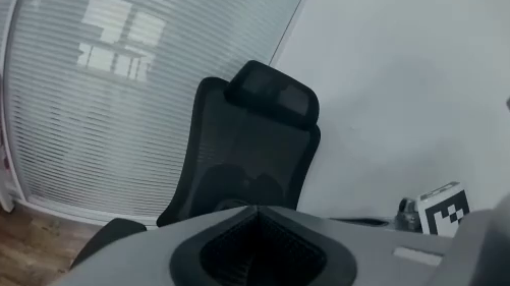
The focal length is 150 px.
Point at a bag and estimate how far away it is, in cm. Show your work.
Pixel: (237, 180)
Edge pixels: (195, 191), (274, 181)
Span in the image = sqrt((274 - 195)^2 + (191 - 181)^2) = 80 px
Actual span: about 27.6 cm
Depth = focal length * actual span / span in the image = 150 * 27.6 / 80 = 51.8 cm
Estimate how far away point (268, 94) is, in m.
0.542
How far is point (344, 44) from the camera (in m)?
0.591
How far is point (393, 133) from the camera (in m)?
0.437
